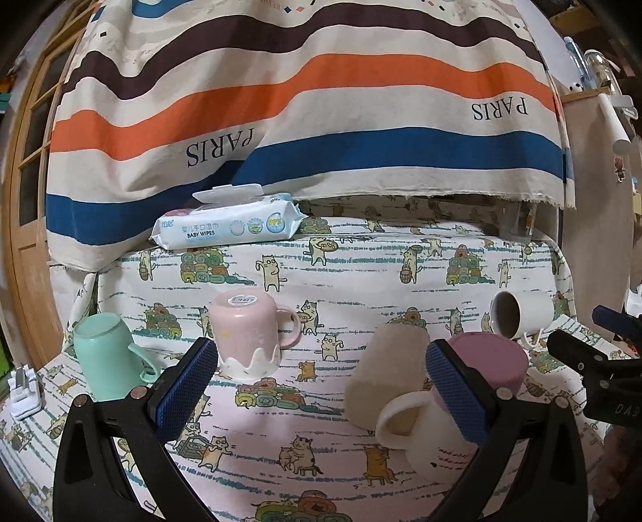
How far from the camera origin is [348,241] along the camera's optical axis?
1.072 ft

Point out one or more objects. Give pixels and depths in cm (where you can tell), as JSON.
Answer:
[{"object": "hanging striped cloth", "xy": [305, 100], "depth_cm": 30.5}, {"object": "pink cup", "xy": [249, 337], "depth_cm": 25.2}, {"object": "white plug", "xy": [24, 392]}, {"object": "mint cup", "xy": [104, 357]}]

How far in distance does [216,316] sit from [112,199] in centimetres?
22.3

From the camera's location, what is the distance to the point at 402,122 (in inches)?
12.47

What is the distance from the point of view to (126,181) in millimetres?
245

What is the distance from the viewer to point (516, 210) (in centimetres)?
33.1

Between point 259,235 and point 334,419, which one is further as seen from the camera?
point 259,235

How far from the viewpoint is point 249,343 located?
25.3cm

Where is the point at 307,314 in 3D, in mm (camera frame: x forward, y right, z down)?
(343, -17, 65)

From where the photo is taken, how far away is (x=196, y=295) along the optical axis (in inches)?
12.78

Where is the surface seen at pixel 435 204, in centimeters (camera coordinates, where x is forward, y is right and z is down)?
(48.0, 25.1, -13.9)

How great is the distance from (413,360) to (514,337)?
0.24 m

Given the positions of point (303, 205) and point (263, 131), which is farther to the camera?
point (303, 205)

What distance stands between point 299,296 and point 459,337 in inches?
8.92

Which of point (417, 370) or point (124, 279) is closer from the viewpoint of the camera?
point (417, 370)

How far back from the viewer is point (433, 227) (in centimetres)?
42.1

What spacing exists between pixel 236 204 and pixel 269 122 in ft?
0.51

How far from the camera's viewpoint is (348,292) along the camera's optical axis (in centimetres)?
33.6
